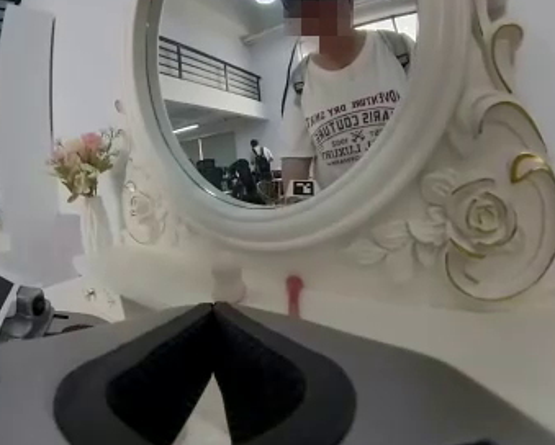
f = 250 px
Relative to the camera, point (x=302, y=259) sits at a depth of 310 mm.
Between point (x=408, y=344) and point (x=189, y=100), the lens is nearest to point (x=408, y=344).
Point (x=36, y=118) and point (x=233, y=15) sit about 1060 mm from each other.
From the lens, point (x=36, y=118) is about 689 mm away.
